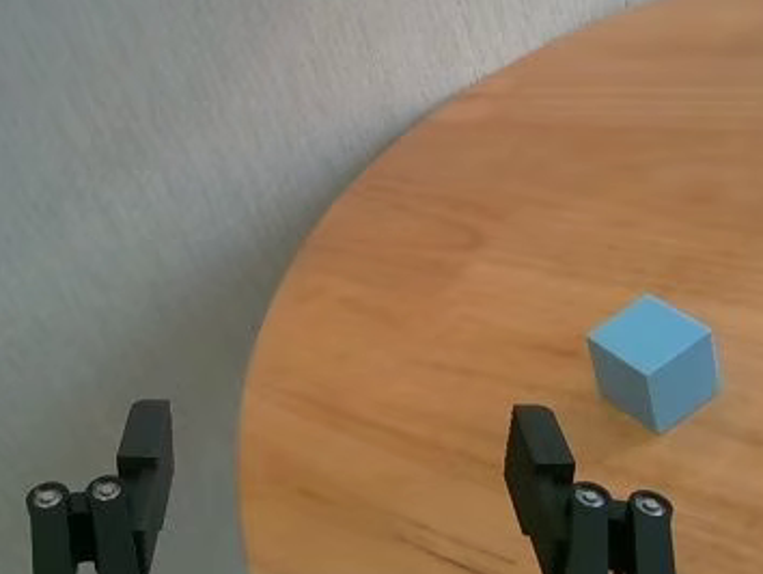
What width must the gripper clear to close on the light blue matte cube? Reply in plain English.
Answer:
In reality, the light blue matte cube is 4.3 centimetres wide.
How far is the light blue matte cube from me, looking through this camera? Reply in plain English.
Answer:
The distance between the lens and the light blue matte cube is 28.4 centimetres.
